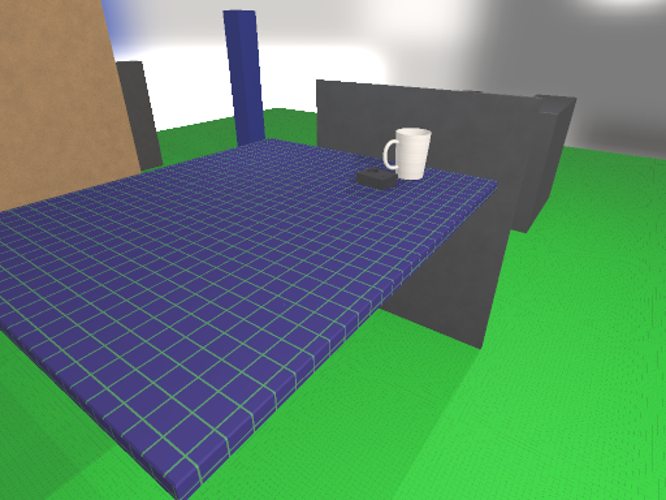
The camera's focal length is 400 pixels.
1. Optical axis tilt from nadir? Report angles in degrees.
approximately 61°
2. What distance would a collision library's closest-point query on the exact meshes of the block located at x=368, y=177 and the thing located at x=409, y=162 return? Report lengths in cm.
approximately 1.5 centimeters
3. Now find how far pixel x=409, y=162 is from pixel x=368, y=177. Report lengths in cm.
approximately 12.3 centimeters
